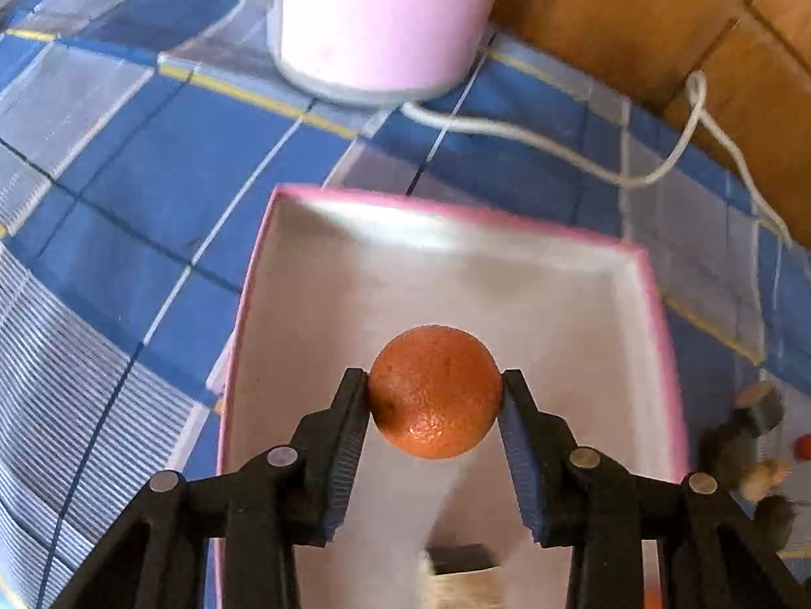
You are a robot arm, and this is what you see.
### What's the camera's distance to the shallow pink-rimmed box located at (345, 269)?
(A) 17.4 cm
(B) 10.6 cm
A

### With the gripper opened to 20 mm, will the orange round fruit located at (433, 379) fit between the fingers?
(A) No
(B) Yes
A

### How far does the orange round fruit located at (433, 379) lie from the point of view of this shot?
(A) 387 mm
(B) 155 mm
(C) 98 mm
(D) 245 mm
C

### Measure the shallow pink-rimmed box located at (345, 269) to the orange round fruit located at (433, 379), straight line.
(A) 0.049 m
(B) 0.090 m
B

